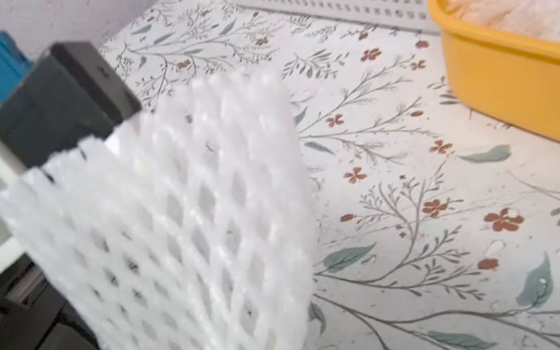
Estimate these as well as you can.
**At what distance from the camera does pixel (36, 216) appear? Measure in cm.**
around 9.8 centimeters

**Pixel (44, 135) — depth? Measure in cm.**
around 11.7 centimeters

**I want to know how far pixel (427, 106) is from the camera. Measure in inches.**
around 14.4 inches

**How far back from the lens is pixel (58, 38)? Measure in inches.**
around 27.0 inches

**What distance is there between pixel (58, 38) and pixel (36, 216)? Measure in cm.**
around 67.7 centimeters

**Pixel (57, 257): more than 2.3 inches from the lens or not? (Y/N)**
Y

